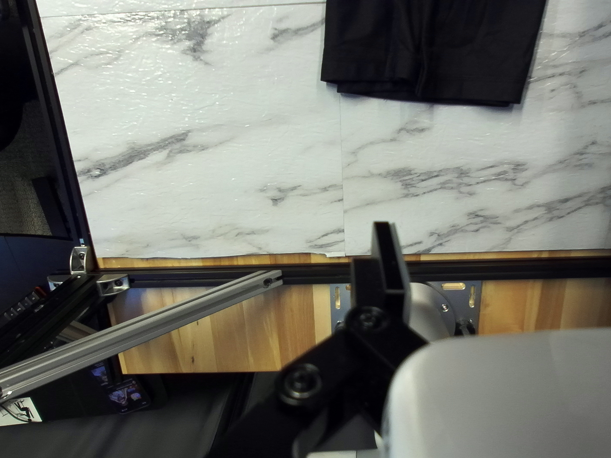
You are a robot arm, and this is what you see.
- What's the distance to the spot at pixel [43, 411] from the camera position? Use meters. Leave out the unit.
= 1.059
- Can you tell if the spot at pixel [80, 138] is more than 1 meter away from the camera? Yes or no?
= no
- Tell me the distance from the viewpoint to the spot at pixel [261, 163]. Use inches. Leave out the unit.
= 20.0
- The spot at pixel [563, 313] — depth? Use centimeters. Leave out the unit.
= 54.6
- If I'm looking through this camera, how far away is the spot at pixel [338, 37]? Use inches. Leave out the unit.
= 17.5
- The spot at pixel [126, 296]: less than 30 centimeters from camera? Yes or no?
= no
